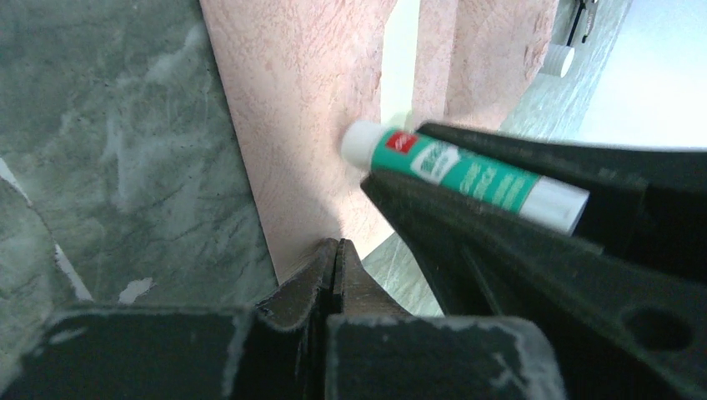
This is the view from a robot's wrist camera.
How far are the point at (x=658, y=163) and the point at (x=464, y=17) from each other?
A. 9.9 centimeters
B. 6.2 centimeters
A.
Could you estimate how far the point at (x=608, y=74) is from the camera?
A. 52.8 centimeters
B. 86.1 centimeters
A.
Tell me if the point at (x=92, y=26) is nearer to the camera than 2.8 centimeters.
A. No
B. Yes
A.
